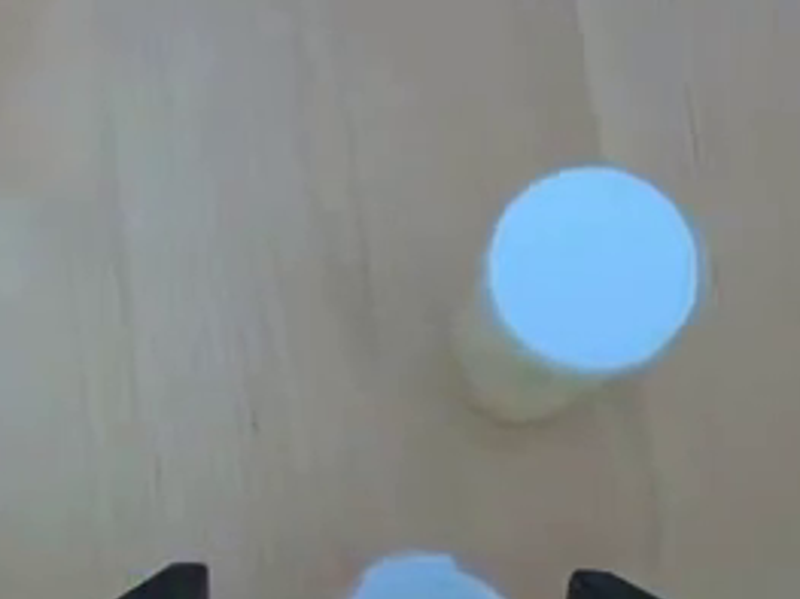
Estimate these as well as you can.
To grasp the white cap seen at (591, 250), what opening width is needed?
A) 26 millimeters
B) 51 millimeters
A
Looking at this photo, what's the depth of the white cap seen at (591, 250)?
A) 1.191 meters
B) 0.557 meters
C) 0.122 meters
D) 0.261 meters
C
